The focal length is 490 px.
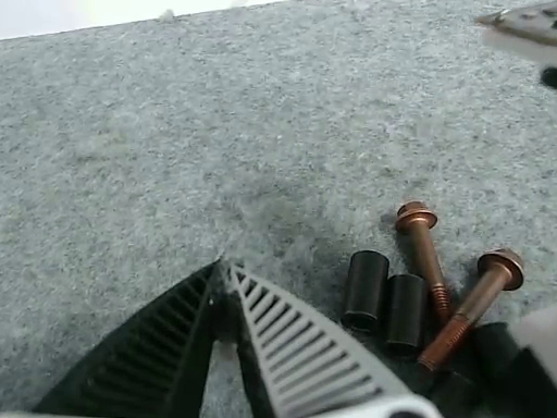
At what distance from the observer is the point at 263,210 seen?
269 mm

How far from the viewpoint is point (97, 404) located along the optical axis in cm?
8.3

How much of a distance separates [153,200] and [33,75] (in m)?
0.184

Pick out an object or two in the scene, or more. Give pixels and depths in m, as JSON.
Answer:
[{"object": "sleeves", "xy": [405, 312], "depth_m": 0.209}]

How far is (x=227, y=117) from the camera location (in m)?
0.328

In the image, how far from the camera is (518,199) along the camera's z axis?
0.266 m

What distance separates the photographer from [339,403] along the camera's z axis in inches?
3.28

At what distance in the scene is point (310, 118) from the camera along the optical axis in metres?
0.322

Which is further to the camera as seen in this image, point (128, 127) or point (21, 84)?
point (21, 84)

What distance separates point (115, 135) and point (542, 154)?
0.261m

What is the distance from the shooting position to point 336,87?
344mm

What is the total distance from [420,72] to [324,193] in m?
0.136

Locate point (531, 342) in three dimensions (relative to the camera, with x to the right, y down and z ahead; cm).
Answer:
(6.9, 3.7, 14.0)

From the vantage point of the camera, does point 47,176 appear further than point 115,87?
No

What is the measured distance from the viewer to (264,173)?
289mm

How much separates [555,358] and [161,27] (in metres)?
0.384

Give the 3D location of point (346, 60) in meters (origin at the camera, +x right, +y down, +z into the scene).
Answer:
(0.050, -0.110, 0.366)
